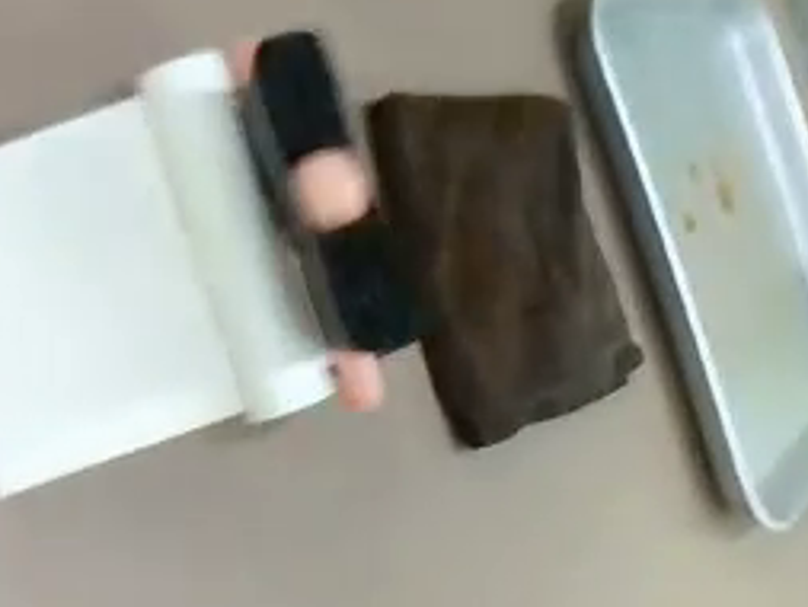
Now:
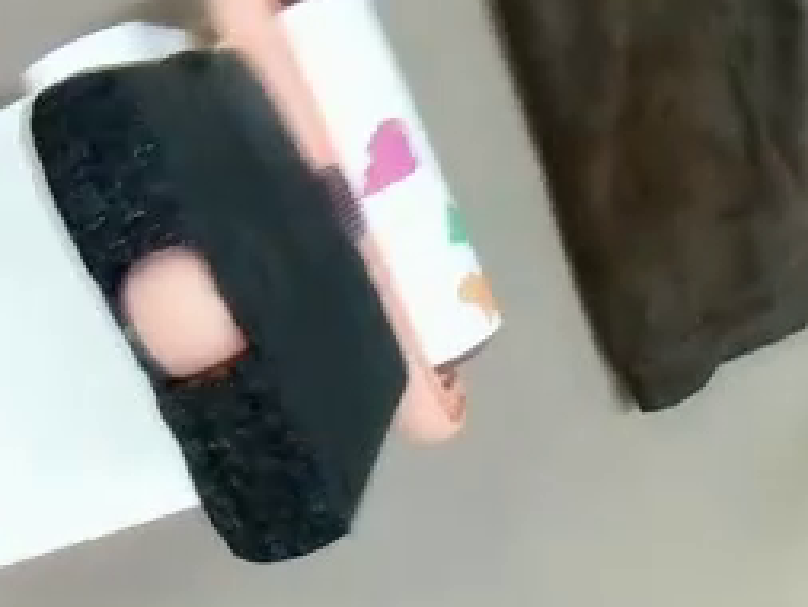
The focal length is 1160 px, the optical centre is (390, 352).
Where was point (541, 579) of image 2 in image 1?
[402, 576]
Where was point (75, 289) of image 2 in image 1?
[141, 247]
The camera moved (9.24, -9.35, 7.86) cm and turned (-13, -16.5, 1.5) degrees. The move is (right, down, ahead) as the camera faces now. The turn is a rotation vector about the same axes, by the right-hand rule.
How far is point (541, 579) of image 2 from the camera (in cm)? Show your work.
Match in image 1: (402, 576)
Lens distortion: small
Without the rotation = (402, 576) rotated by (13, 16.5, -1.5) degrees = (747, 307)
Shift in y = 307 − 579 = -272 px
Pixels from centre = 307 − 352 = -45 px
Depth = (focal length × move down − pixels from centre × move ahead) / shift = (1160 × (-9.35) − (-45) × 7.86) / (-272) = (-10846 − (-353.7)) / (-272) = -10492.3 / (-272) = 38.6 cm
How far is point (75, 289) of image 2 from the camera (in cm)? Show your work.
Match in image 1: (141, 247)
Lens distortion: too large to triangulate
Depth by eye ≈ 25.3 cm
